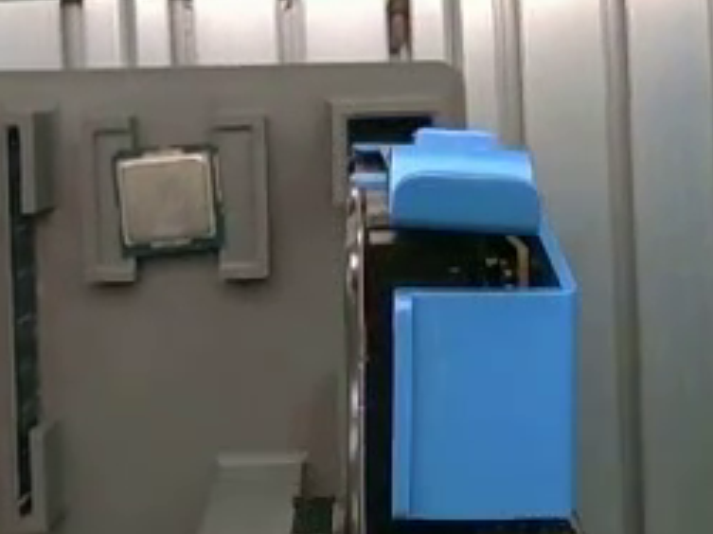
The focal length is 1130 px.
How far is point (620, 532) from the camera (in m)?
0.421
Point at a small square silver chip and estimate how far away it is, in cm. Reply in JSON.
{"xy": [166, 186], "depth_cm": 39.6}
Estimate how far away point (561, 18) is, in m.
0.419
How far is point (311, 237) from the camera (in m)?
0.408
